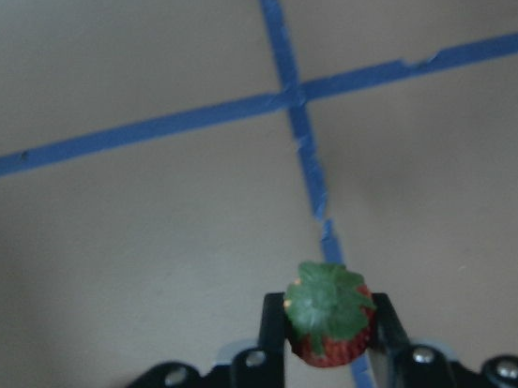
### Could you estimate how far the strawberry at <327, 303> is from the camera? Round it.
13 centimeters

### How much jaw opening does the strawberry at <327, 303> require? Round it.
3 centimeters

